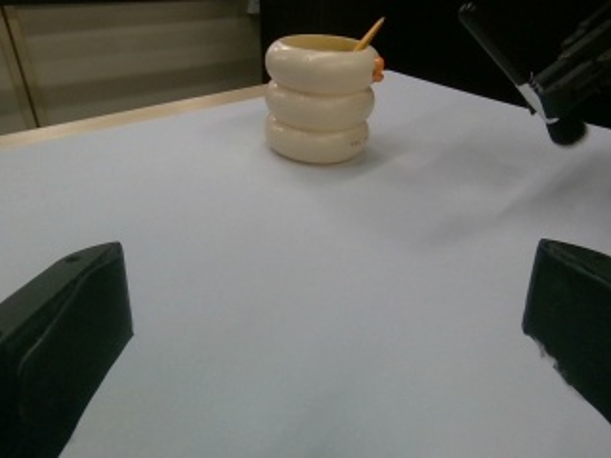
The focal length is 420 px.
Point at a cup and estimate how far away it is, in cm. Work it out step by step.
Pixel: (319, 94)
Opposite edges: (266, 99), (373, 99)
Size in pixels = 373 − 266 = 107 px
Actual size ≈ 9.5 cm
Distance from the camera = focal length × actual size / size in pixels = 420 × 9.5 / 107 = 37.3 cm
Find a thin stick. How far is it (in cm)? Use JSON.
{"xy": [363, 42], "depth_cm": 36.8}
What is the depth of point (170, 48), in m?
1.57
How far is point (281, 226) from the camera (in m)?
0.30
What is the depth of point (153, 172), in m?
0.36
